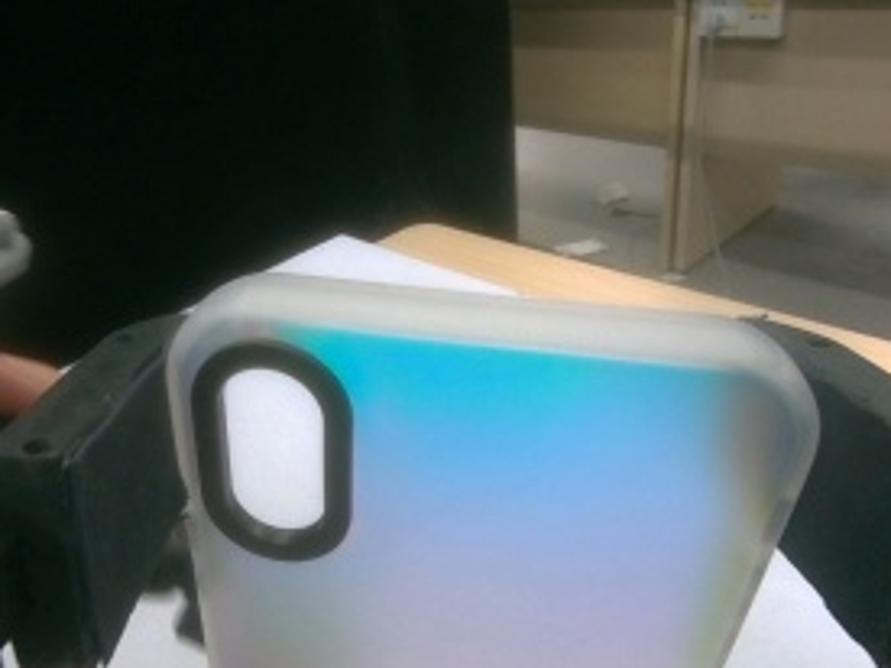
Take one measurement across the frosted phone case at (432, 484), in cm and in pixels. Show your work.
Physical size ≈ 7.0 cm
Edge pixels: (189, 484), (798, 484)
Apparent size = 798 − 189 = 609 px
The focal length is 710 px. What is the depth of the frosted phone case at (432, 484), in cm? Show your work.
Depth = focal length × physical size ÷ apparent size = 710 × 7.0 ÷ 609 = 8.2 cm
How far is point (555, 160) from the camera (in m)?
2.678
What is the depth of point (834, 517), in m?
0.084
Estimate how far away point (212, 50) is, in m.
1.199
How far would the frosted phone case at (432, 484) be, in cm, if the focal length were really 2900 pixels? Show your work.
Depth = focal length × physical size ÷ apparent size = 2900 × 7.0 ÷ 609 = 33.3 cm
